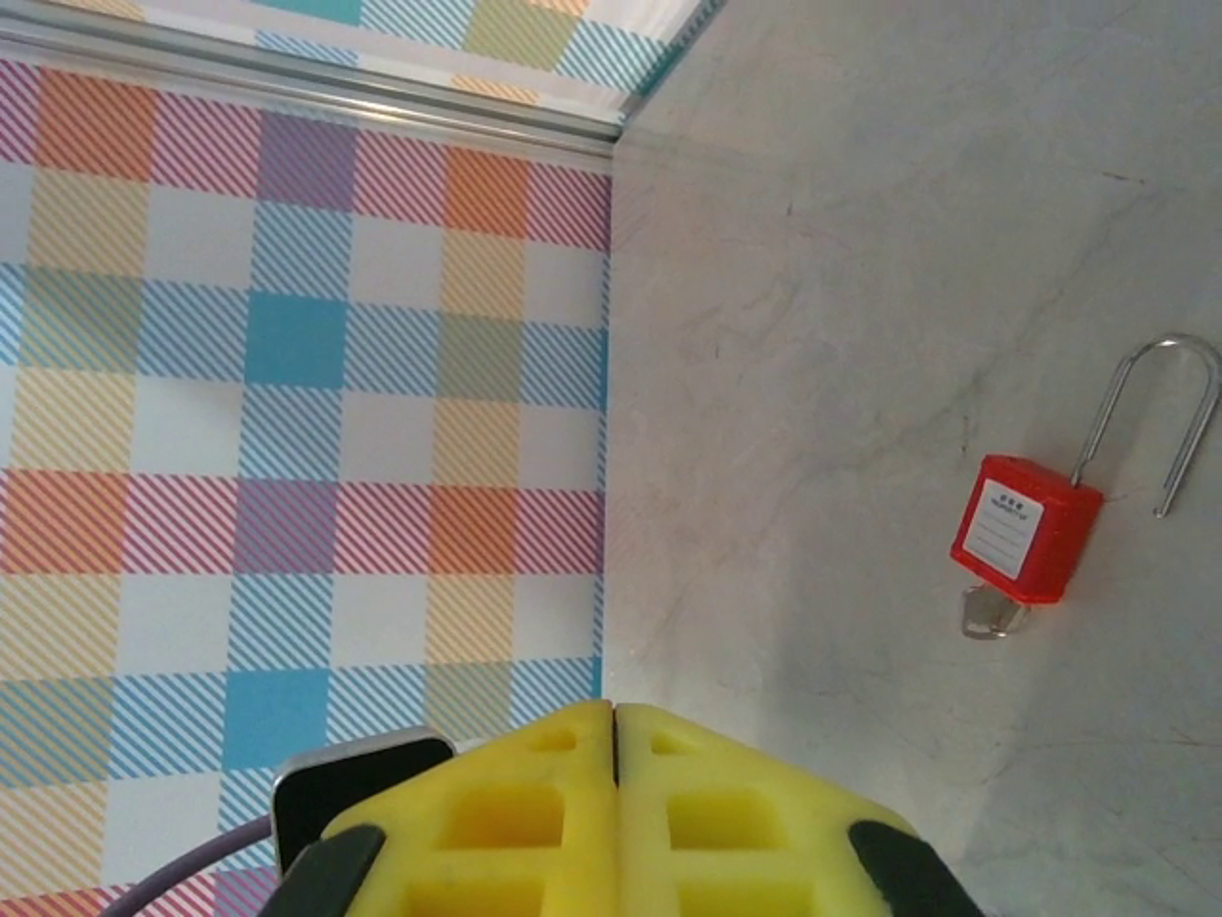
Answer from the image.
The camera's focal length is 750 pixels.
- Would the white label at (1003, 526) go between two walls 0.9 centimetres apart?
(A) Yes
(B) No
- B
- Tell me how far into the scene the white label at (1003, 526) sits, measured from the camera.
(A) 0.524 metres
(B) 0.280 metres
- B
